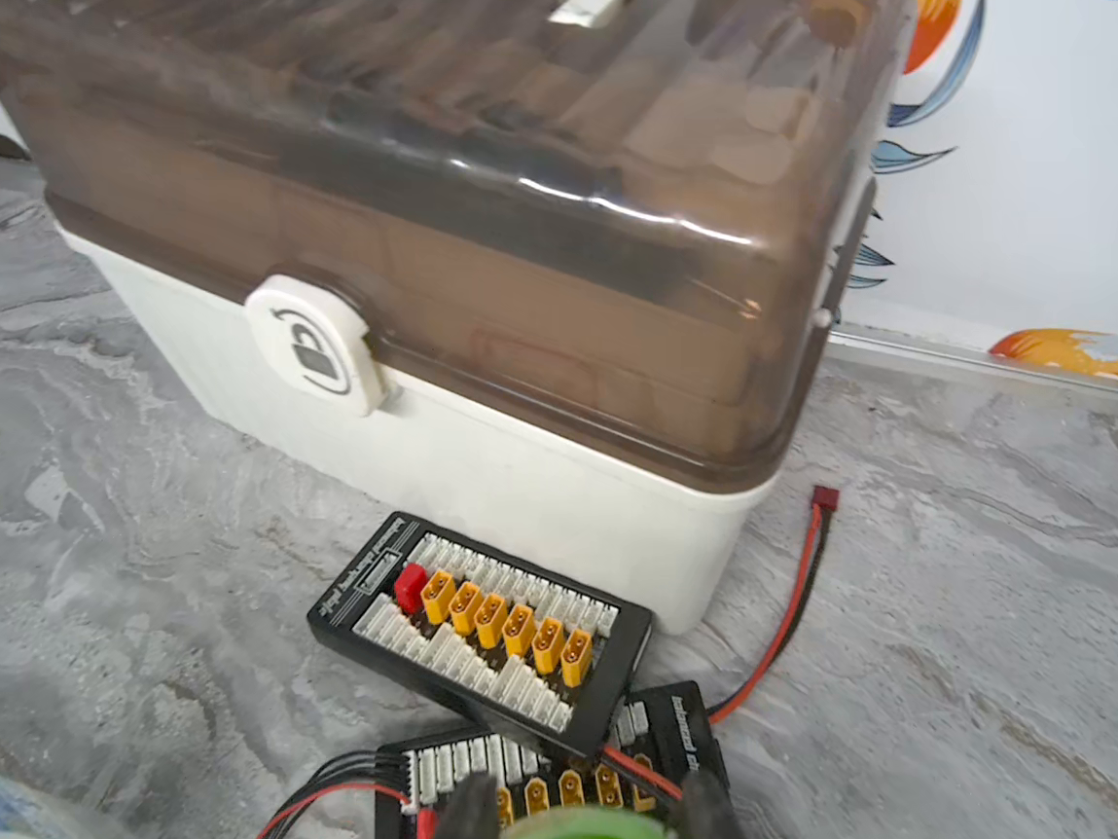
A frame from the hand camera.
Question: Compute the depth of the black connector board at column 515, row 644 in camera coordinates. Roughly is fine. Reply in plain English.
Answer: The camera is 277 mm from the black connector board at column 515, row 644.

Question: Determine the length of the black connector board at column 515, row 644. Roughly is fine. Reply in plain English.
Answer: Around 139 mm, longest side.

